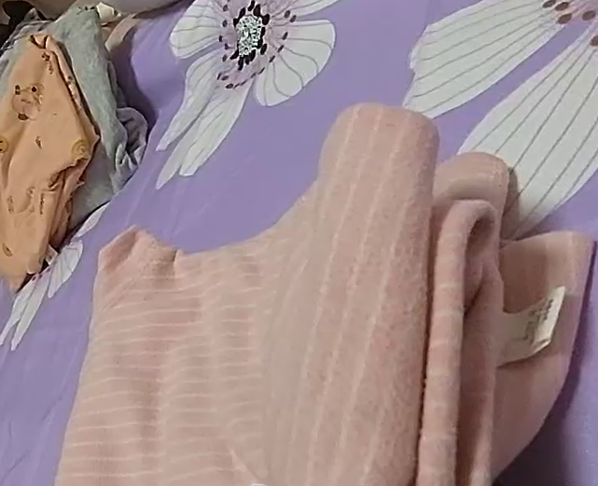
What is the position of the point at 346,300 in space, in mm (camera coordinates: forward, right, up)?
(101, 8, -10)

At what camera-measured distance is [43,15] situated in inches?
52.94

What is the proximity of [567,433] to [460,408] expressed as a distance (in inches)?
1.37

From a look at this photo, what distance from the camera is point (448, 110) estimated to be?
0.21m

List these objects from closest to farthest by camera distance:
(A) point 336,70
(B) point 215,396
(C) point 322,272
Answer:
(C) point 322,272 < (B) point 215,396 < (A) point 336,70

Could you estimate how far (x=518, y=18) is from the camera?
0.21 m

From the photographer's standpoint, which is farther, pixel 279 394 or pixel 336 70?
pixel 336 70

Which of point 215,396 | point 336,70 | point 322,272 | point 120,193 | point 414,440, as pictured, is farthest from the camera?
point 120,193

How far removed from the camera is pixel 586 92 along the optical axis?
0.535 ft

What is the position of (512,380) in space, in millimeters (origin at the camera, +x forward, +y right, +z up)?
(114, 46, -29)

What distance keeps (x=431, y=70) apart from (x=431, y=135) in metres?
0.13

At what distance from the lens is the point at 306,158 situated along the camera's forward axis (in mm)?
269

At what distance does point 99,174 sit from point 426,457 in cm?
49.7

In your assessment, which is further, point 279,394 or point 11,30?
point 11,30

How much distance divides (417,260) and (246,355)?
0.07 m

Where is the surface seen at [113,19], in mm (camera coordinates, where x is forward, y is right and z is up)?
(656, -236, 286)

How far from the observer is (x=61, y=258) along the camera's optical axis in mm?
556

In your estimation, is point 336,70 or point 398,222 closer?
point 398,222

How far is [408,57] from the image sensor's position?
25.5 centimetres

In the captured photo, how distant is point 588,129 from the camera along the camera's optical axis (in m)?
0.15

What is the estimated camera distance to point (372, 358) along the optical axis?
93mm

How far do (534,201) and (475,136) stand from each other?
0.04 m

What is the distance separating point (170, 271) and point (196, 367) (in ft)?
0.16
